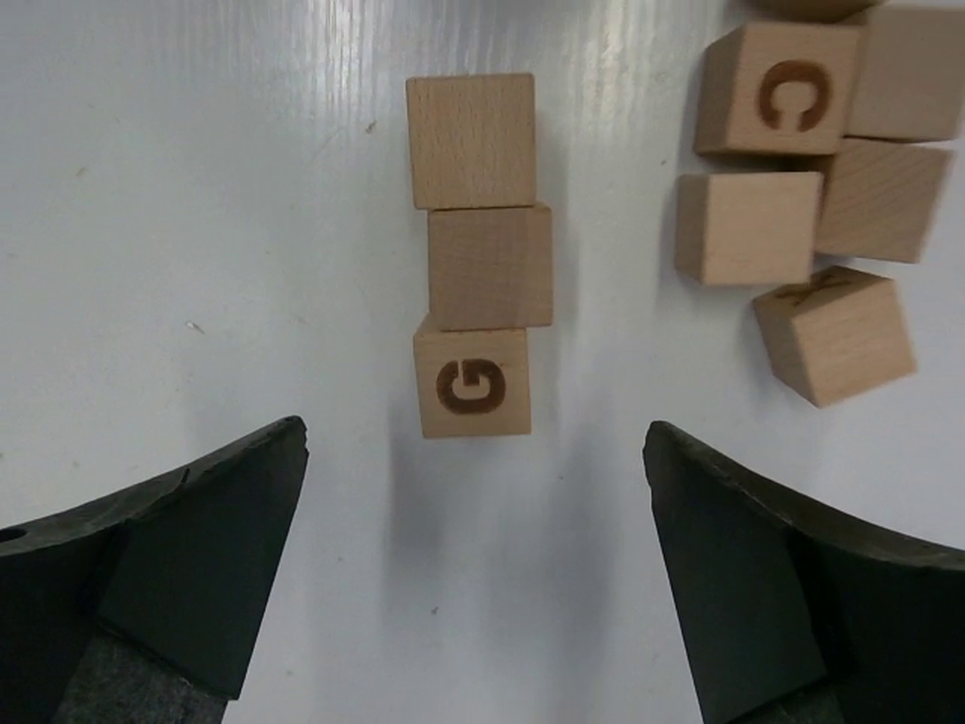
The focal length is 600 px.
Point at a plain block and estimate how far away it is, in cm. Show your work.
Position in the image: (745, 225)
Opposite edges: (677, 228), (814, 228)
Size in pixels = 814 − 677 = 137 px
True size ≈ 3.7 cm
Depth = focal length × true size ÷ size in pixels = 600 × 3.7 ÷ 137 = 16.2 cm
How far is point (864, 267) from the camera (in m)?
0.190
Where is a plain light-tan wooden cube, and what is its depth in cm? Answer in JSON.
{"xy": [836, 332], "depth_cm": 16.6}
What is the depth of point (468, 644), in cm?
23.5
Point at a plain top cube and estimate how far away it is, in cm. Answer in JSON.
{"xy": [909, 89], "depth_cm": 14.8}
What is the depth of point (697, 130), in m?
0.175
